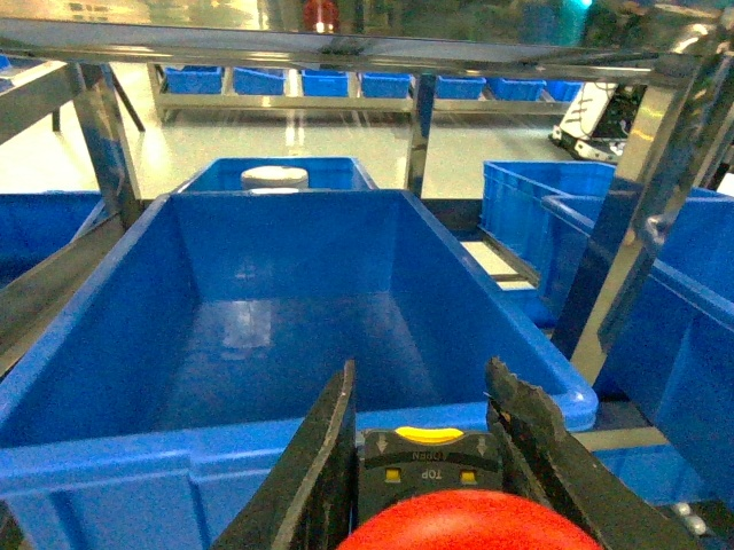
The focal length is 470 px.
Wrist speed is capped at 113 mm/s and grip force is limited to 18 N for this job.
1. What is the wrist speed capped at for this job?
The wrist speed is capped at 113 mm/s.
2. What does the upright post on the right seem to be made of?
It seems to be made of shiny metal.
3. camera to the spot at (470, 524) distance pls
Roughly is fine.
Close to 0.06 m.
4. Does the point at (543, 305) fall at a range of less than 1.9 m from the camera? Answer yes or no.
Yes
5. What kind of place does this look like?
A storage area with racks of bins
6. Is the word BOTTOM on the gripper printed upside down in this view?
The word on the gripper is TOP, not BOTTOM, and it does appear upside down.
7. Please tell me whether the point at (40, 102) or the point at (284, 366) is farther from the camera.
That would be the point at (40, 102).
